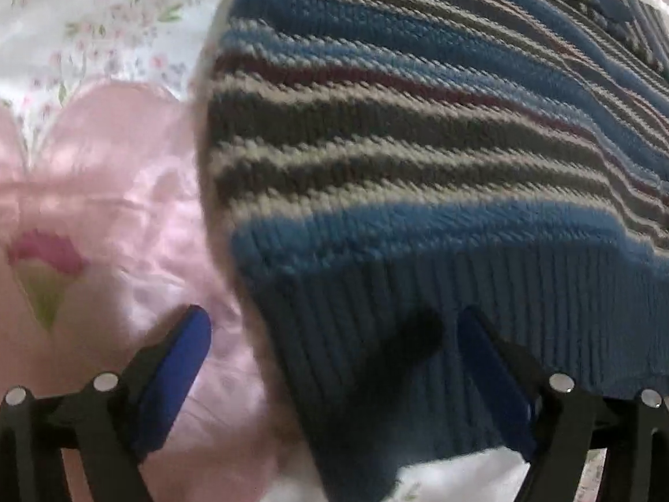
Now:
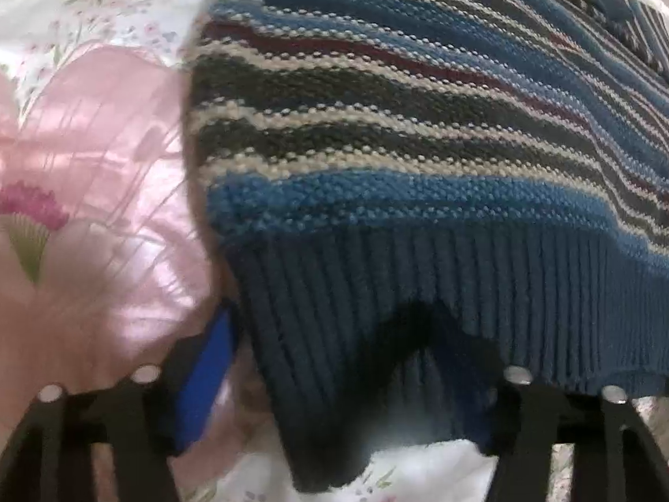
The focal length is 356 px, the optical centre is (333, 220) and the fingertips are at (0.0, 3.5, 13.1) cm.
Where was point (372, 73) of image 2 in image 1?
[386, 102]
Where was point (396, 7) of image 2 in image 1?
[406, 29]
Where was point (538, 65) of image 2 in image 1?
[546, 80]
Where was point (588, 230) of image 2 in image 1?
[597, 245]
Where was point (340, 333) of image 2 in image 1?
[367, 363]
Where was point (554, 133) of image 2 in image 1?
[563, 150]
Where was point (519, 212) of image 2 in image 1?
[532, 235]
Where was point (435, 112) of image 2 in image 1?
[449, 139]
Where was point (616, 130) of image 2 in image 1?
[621, 138]
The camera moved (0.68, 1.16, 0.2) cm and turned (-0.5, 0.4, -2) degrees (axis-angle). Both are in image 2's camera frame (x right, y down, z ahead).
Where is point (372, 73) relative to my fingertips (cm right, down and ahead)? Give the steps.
In image 1: (386, 102)
Lens distortion: too large to triangulate
Estimated depth ≈ 13.7 cm
Right of the camera ≈ 1.6 cm
Down from the camera ≈ -6.0 cm
From the fingertips = (right, down, depth) − fingertips = (1.6, -6.0, 13.7) − (0.0, 3.5, 13.1) = (1.6, -9.5, 0.6) cm
Is that point where the fingertips would close? no
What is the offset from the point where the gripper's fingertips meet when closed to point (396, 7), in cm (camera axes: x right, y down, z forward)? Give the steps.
In image 1: (406, 29)
Lens distortion: too large to triangulate
Estimated depth ≈ 15.4 cm
Right of the camera ≈ 3.2 cm
Down from the camera ≈ -10.7 cm
From the fingertips = (right, down, depth) − fingertips = (3.2, -10.7, 15.4) − (0.0, 3.5, 13.1) = (3.2, -14.2, 2.3) cm
Is that point where the fingertips would close? no
